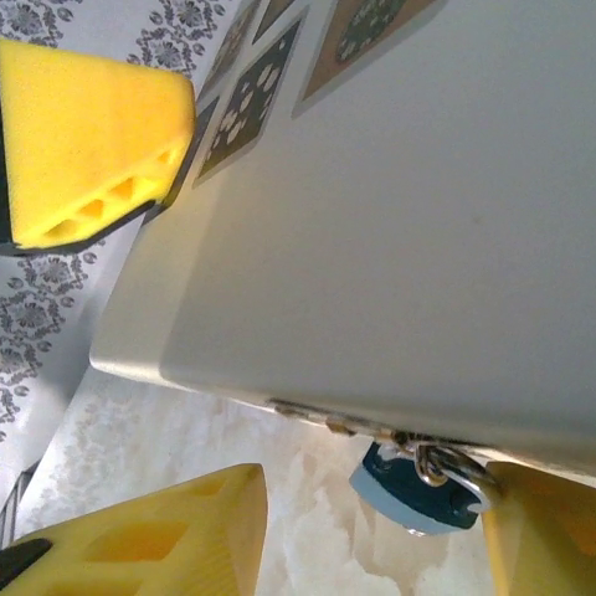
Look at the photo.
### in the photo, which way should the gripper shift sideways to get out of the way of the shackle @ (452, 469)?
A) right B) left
B

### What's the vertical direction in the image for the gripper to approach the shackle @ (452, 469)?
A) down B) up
B

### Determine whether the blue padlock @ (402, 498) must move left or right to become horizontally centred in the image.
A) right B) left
B

